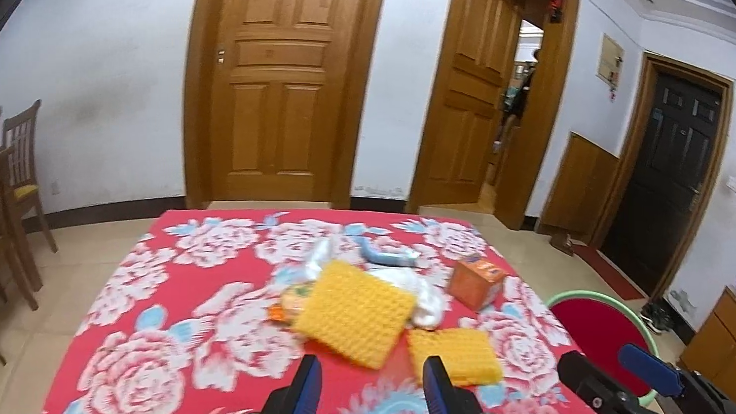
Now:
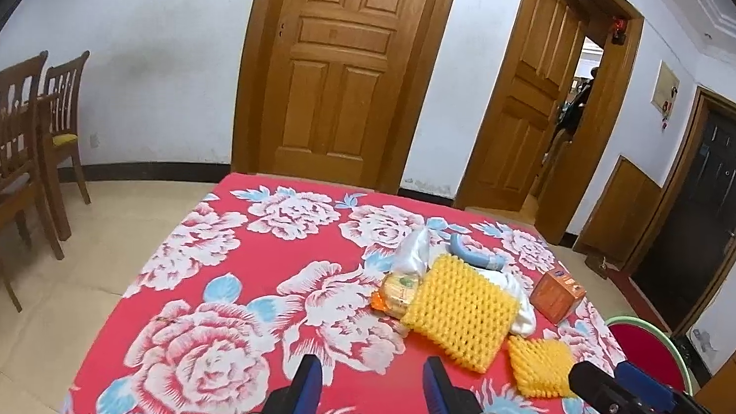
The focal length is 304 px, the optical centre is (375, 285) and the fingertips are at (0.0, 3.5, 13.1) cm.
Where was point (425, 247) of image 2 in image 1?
[328, 255]
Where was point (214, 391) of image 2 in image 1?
[142, 403]
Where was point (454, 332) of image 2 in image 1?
[342, 333]
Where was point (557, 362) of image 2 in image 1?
[468, 350]
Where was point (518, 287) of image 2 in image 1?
[415, 280]
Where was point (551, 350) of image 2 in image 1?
[461, 338]
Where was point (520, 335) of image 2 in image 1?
[421, 327]
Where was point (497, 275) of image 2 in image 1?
[397, 272]
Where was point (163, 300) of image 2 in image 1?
[106, 334]
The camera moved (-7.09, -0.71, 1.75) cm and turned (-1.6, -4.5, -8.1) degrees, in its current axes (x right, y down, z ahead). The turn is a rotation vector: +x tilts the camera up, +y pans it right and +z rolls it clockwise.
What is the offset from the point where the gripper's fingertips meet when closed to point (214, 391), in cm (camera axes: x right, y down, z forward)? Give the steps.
Same point in image 1: (142, 403)
Lens distortion: too large to triangulate
Depth by eye ≈ 16.1 cm
Right of the camera ≈ -10.0 cm
Down from the camera ≈ 6.6 cm
Offset = (right, down, depth) − fingertips = (-10.0, 6.6, 16.1) − (0.0, 3.5, 13.1) = (-10.0, 3.1, 3.0) cm
Between the fingers? no
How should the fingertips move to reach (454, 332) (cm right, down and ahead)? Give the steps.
Same point in image 1: (342, 333)
Lens distortion: small
With the camera's turn undone = (342, 333) rotated by (1.6, 4.5, 8.1) degrees = (360, 321)
Parallax in x = 360 − 454 = -94 px
Pixels from centre = 360 − 375 = -15 px
Depth = (focal length × move right − pixels from centre × move ahead) ÷ parallax = (304 × (-7.09) − (-15) × 1.75) ÷ (-94) = (-2155.36 − (-26.25)) ÷ (-94) = -2129.11 ÷ (-94) = 22.7 cm
Right of the camera ≈ 6.1 cm
Down from the camera ≈ 3.7 cm
Offset = (right, down, depth) − fingertips = (6.1, 3.7, 22.7) − (0.0, 3.5, 13.1) = (6.1, 0.2, 9.6) cm
Between the fingers? no
